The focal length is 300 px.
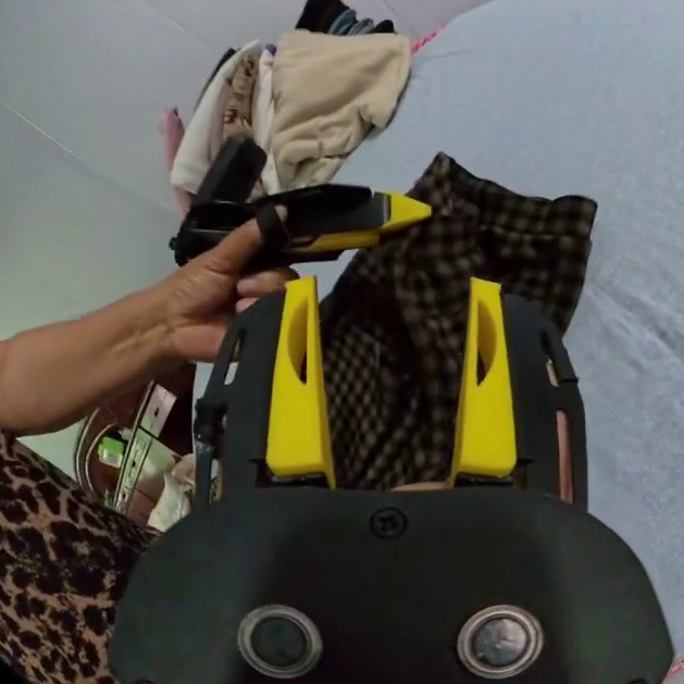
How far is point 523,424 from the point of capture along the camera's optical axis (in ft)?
0.21

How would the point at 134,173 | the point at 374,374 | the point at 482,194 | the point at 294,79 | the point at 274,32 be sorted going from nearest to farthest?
the point at 482,194 → the point at 374,374 → the point at 294,79 → the point at 274,32 → the point at 134,173

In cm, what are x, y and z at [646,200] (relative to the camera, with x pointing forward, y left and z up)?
(13.3, -22.7, 9.8)

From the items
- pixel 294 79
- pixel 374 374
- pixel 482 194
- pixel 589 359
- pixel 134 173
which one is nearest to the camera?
pixel 589 359

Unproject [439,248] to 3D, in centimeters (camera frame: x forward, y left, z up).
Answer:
(24.3, -8.4, 8.0)

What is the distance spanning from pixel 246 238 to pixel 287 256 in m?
0.03

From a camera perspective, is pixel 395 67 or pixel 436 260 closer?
pixel 436 260

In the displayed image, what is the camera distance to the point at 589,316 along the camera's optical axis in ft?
0.53

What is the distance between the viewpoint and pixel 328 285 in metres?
0.43

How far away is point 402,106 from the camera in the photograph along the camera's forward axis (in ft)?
1.59

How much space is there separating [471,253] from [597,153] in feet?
0.53

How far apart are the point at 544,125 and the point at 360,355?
32.2 centimetres

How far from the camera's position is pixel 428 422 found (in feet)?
0.71

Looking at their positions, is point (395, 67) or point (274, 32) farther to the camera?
point (274, 32)

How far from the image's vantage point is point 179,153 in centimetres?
52.8

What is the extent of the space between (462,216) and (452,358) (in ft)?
0.40

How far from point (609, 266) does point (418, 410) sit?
0.18m

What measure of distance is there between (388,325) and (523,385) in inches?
8.11

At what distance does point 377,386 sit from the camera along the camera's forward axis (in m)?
0.26

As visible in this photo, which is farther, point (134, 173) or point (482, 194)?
point (134, 173)

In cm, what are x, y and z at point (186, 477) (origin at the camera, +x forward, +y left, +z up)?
(135.3, 77.7, -68.0)

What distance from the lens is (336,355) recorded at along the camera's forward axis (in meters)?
0.33

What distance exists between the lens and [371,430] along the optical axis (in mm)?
255
